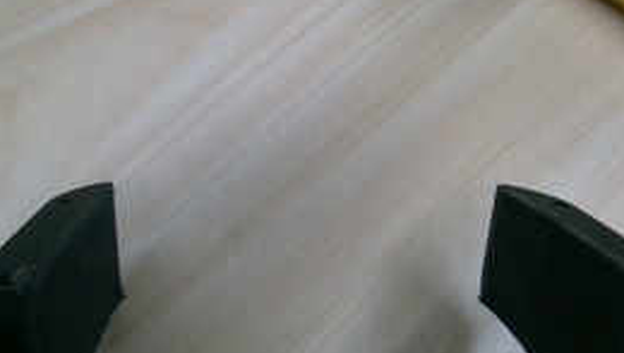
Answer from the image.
[request] ok so the surface at x=428, y=351 and the surface at x=457, y=123, which one is further away from the camera in this shot
[reply] surface at x=457, y=123
[request] Camera distance of the surface at x=238, y=286? Give it in centimeters. Digits only.
[reply] 10.8
[request] Tell me which of the surface at x=111, y=325 and the surface at x=13, y=58 is more distant from the lens.
[reply] surface at x=13, y=58
[request] So how far is the surface at x=248, y=34 from the surface at x=246, y=82? Give it in centimeters. Digits only.
[reply] 1.5
